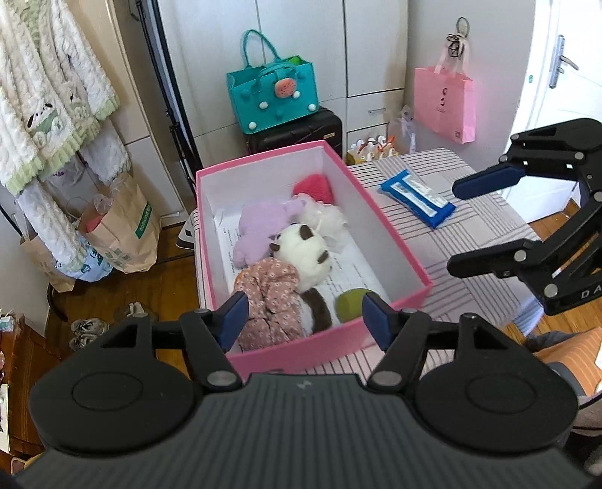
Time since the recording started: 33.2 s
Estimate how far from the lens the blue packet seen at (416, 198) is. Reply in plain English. The camera sees the blue packet seen at (416, 198) at a depth of 18.0 inches.
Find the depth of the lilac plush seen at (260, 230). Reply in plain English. The range from the camera to the lilac plush seen at (260, 230) is 14.7 inches.
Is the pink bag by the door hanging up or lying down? The pink bag is hanging from a hook on the wall.
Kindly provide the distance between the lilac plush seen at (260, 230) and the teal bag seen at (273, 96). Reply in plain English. As the crow flies, the lilac plush seen at (260, 230) to the teal bag seen at (273, 96) is 26.1 inches.
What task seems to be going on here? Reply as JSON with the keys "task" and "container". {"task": "putting soft items into a box or taking them out", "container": "pink and white box"}
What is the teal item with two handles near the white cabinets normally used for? It is a bag, normally used for carrying belongings.
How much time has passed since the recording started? 33.2 seconds have passed since the recording started.
